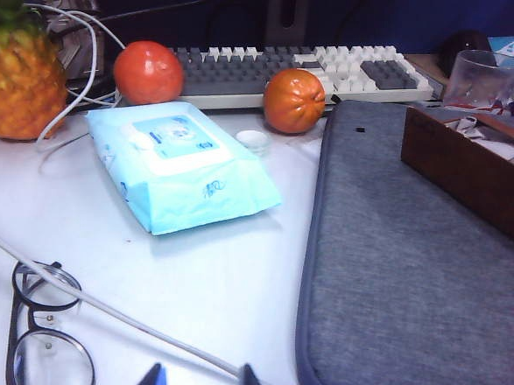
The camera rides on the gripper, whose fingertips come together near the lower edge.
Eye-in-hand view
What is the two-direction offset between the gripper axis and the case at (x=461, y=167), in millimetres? To line the gripper up with the case at (x=461, y=167) in its own frame, it should move 189 mm to the right and 49 mm down.
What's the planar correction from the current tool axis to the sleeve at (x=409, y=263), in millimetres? Go 127 mm to the right and 91 mm down.
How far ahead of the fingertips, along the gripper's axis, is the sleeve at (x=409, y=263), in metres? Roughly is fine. Roughly 0.17 m.
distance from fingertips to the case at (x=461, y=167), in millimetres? 311 mm from the fingertips.
